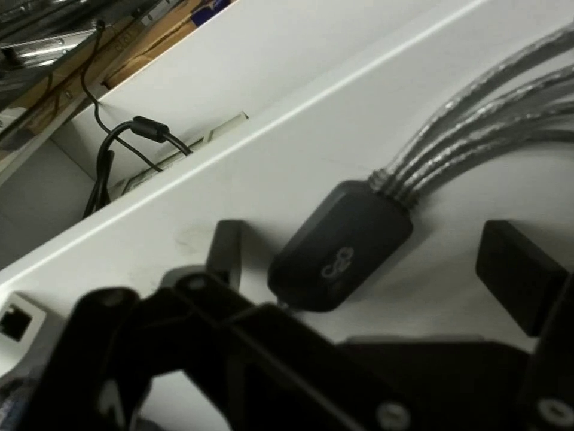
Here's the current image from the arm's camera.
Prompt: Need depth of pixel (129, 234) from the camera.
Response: 0.167 metres.

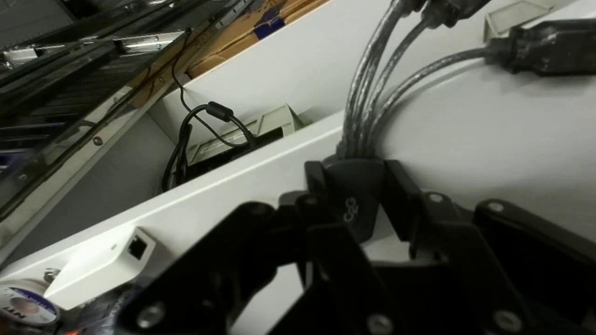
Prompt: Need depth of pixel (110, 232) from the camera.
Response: 0.215 metres.

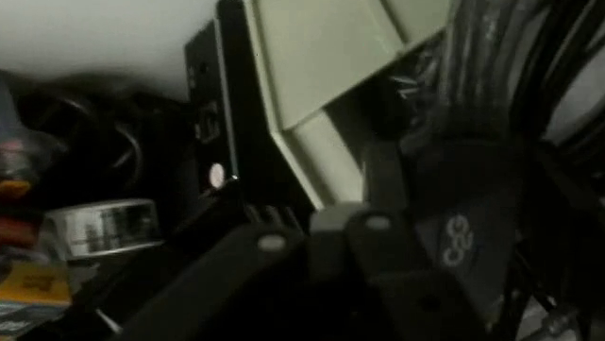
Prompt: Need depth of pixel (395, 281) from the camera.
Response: 0.100 metres.

